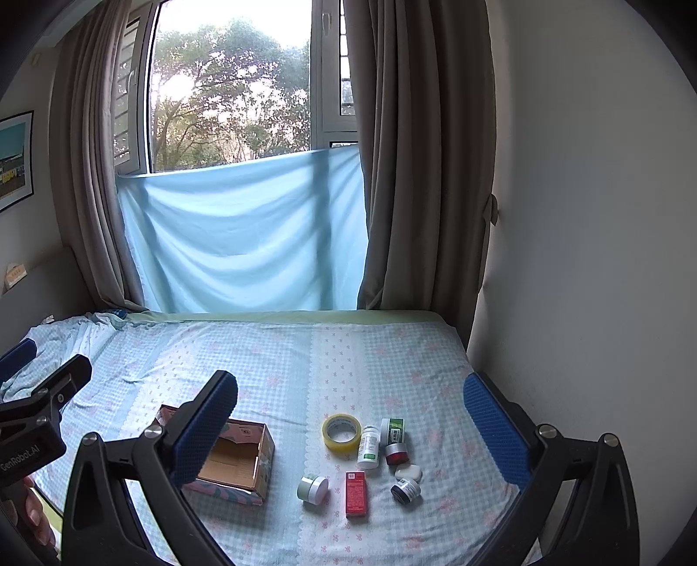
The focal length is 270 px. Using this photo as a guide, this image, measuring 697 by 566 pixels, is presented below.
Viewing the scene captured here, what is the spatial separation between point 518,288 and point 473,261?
218 millimetres

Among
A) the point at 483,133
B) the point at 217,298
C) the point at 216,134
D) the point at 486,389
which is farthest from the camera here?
the point at 217,298

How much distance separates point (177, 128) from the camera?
2.788ft

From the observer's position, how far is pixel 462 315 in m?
1.02

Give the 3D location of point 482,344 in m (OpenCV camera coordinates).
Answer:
(0.527, 0.182, 0.958)

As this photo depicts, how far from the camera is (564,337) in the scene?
0.51 meters

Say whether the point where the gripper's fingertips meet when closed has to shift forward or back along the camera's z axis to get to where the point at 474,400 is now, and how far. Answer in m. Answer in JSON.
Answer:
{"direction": "back", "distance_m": 0.024}

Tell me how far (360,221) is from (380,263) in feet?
0.77

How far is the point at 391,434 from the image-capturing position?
0.54 m

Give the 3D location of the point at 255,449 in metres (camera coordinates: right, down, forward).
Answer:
(-0.229, 0.370, 0.552)

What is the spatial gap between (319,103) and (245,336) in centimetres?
94.1

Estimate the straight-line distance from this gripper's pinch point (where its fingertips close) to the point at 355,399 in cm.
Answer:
61.7

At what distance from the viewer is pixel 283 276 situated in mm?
1200

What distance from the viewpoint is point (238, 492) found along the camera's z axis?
15.42 inches

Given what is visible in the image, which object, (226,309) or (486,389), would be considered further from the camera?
(226,309)

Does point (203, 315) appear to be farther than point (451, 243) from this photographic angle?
Yes

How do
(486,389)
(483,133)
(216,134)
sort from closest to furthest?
1. (486,389)
2. (483,133)
3. (216,134)

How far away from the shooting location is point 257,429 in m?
0.53

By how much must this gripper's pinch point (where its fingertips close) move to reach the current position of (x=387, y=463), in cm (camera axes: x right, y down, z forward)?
(8.5, 33.4, 38.6)

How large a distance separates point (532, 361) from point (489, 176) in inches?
24.32

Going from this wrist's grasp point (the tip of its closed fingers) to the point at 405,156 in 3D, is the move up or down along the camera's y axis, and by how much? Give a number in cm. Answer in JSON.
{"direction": "up", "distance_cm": 47.5}

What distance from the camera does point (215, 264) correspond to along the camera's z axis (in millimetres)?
1155

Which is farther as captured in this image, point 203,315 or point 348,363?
point 203,315

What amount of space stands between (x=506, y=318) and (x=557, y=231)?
363 mm

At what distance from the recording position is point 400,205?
824 millimetres

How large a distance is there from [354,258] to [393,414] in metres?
0.71

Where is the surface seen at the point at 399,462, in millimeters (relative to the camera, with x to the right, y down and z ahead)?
(113, 371, 514)
